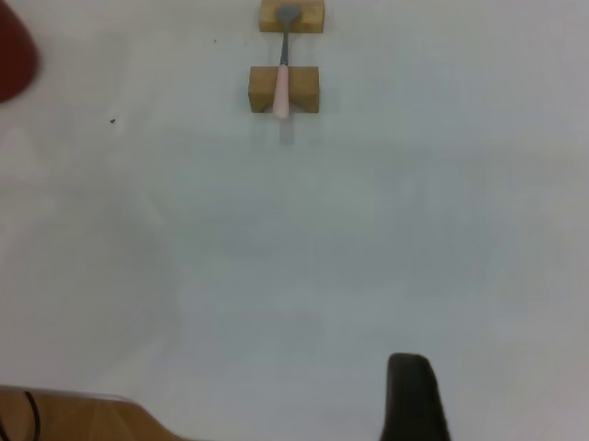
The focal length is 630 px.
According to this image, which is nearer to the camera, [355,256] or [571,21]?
[355,256]

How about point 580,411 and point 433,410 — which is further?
point 580,411

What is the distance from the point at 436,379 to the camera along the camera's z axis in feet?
1.527

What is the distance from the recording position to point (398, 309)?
0.490 meters

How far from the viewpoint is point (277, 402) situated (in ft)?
1.516

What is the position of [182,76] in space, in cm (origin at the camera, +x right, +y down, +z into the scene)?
(-10.6, -13.7, 60.4)

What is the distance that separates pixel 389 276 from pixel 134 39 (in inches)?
13.54

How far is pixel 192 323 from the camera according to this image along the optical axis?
19.34 inches

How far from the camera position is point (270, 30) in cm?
62.4

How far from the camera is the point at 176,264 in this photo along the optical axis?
515 mm

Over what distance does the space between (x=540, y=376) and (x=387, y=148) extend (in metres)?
0.224

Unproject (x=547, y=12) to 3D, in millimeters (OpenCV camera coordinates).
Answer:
(249, -204, 625)

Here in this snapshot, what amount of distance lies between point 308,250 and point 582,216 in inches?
8.96

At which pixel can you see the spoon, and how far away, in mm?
(282, 69), 557 mm

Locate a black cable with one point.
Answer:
(36, 423)

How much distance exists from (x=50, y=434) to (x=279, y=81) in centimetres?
106.6

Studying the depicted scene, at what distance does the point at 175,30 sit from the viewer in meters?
0.630

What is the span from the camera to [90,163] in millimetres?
562
